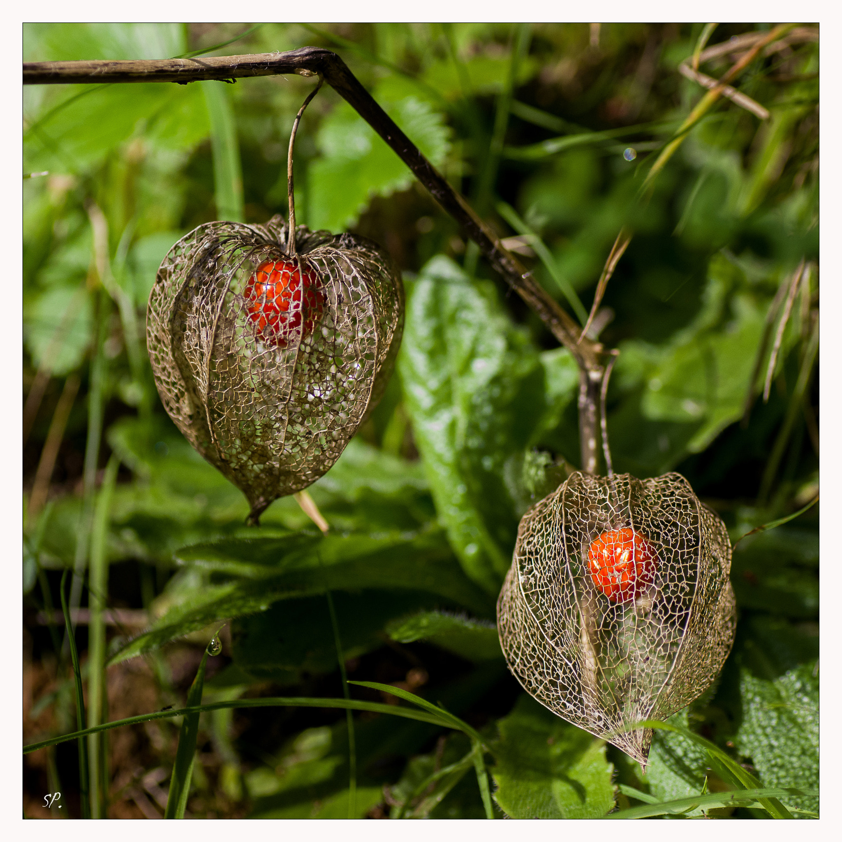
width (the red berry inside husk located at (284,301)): 0.5 inches
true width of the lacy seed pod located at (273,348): 1.6 inches
